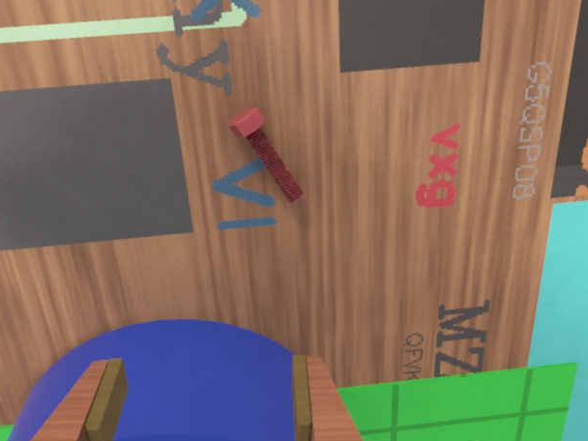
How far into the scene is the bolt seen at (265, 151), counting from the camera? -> It's roughly 147 mm from the lens.
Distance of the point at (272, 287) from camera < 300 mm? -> Yes
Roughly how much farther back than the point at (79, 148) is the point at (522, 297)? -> Estimated 35 mm.
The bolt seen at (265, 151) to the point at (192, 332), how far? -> Straight line: 59 mm.
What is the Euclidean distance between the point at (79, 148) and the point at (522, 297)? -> 145 mm
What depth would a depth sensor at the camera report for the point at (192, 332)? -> Approximately 165 mm.
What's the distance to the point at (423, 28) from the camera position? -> About 145 mm.
